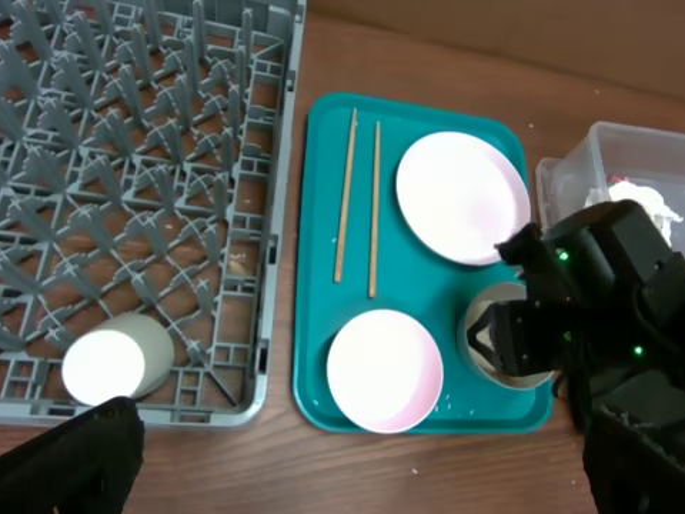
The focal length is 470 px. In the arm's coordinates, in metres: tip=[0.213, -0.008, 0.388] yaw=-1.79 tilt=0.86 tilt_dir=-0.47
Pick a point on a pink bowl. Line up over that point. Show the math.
Pink bowl: pixel (384, 366)
Going straight down, the gripper lands at: (250, 431)
Gap right in the picture ~ 0.128 m
Gap up in the picture ~ 0.065 m
Picture right, in the arm's axes = (cos(yaw), sin(yaw)) = (cos(-1.79), sin(-1.79)) = (-0.217, -0.976)
Picture up, in the arm's axes = (-sin(yaw), cos(yaw)) = (0.976, -0.217)
Move = gap right * picture right + gap up * picture up = 0.128 * (-0.217, -0.976) + 0.065 * (0.976, -0.217) = (0.036, -0.139) m
Goal = tip + move = (0.213, -0.008) + (0.036, -0.139) = (0.249, -0.147) m
Length of the move = sqrt(0.036**2 + (-0.139)**2) = 0.144 m
Already lined up (within 0.02 m)? 0.144 >= 0.02, so no
